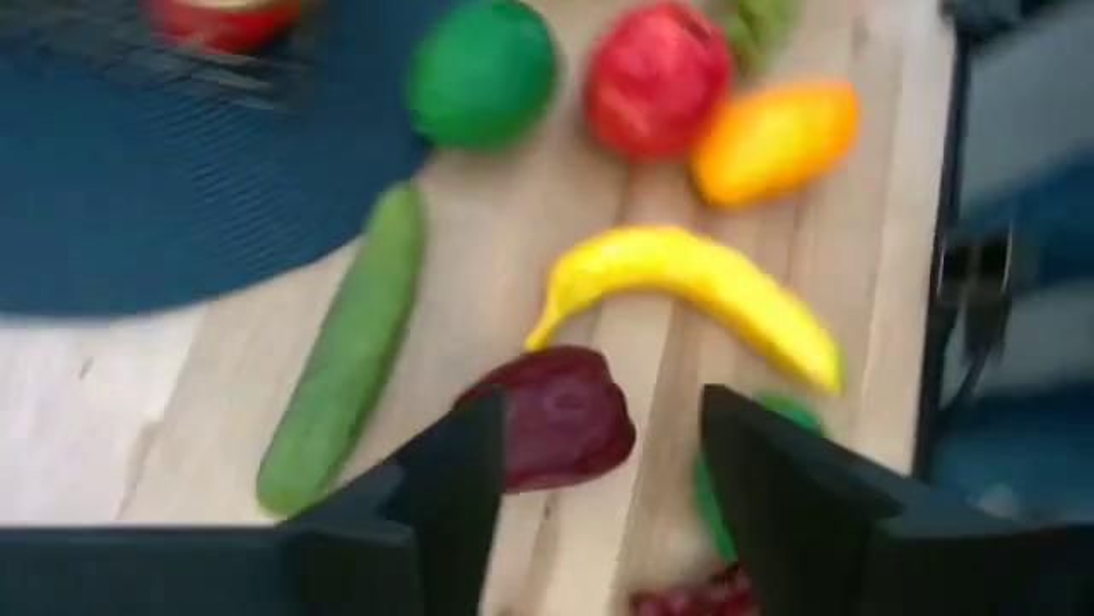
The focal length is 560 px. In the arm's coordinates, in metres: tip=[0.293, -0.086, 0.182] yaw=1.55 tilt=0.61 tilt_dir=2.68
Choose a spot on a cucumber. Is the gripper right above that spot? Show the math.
Cucumber: pixel (339, 385)
Spot straight below the gripper: (469, 416)
Error right in the picture ~ -0.062 m
Error up in the picture ~ 0.013 m
Picture right, in the arm's axes = (cos(yaw), sin(yaw)) = (cos(1.55), sin(1.55)) = (0.021, 1.000)
Picture up, in the arm's axes = (-sin(yaw), cos(yaw)) = (-1.000, 0.021)
Move = error right * picture right + error up * picture up = -0.062 * (0.021, 1.000) + 0.013 * (-1.000, 0.021) = (-0.014, -0.062) m
New position = tip + move = (0.293, -0.086) + (-0.014, -0.062) = (0.279, -0.148) m
Length of the move = sqrt((-0.014)**2 + (-0.062)**2) = 0.064 m
Lined up (within 0.02 m)? 0.064 >= 0.02, so no
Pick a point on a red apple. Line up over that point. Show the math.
Red apple: pixel (229, 26)
Spot straight below the gripper: (469, 416)
Error right in the picture ~ -0.120 m
Error up in the picture ~ 0.172 m
Picture right, in the arm's axes = (cos(yaw), sin(yaw)) = (cos(1.55), sin(1.55)) = (0.021, 1.000)
Picture up, in the arm's axes = (-sin(yaw), cos(yaw)) = (-1.000, 0.021)
Move = error right * picture right + error up * picture up = -0.120 * (0.021, 1.000) + 0.172 * (-1.000, 0.021) = (-0.175, -0.116) m
New position = tip + move = (0.293, -0.086) + (-0.175, -0.116) = (0.118, -0.202) m
Length of the move = sqrt((-0.175)**2 + (-0.116)**2) = 0.210 m
Already lined up (within 0.02 m)? 0.210 >= 0.02, so no
